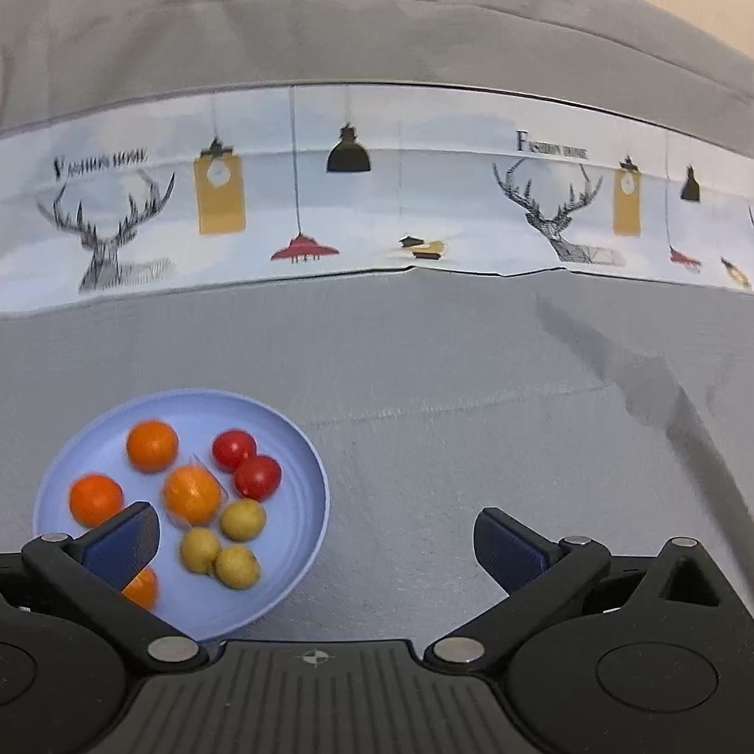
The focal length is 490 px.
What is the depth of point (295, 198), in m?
0.61
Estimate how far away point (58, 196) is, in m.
0.56
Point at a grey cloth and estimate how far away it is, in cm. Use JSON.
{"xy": [82, 37], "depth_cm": 44.5}
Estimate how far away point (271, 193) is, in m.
0.60
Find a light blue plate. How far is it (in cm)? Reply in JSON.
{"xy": [197, 605], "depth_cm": 27.2}
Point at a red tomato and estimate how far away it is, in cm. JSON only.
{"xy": [258, 476], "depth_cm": 32.1}
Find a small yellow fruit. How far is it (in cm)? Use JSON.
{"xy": [244, 517], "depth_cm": 30.1}
